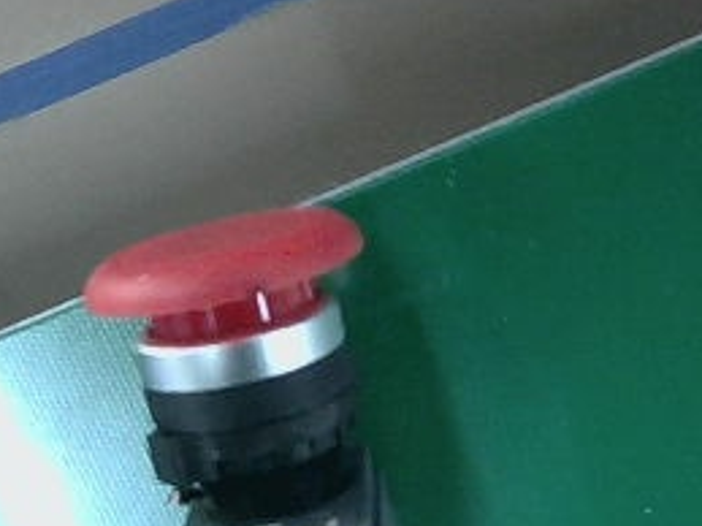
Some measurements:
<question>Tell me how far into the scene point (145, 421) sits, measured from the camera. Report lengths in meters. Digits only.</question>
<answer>0.199</answer>
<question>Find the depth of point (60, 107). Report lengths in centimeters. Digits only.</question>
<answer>26.4</answer>
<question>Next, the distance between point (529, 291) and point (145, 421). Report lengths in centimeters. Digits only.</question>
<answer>6.4</answer>
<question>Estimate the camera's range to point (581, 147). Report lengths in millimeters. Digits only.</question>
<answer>190</answer>
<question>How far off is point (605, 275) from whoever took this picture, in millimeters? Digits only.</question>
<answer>191</answer>
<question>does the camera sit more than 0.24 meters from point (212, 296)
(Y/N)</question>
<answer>N</answer>
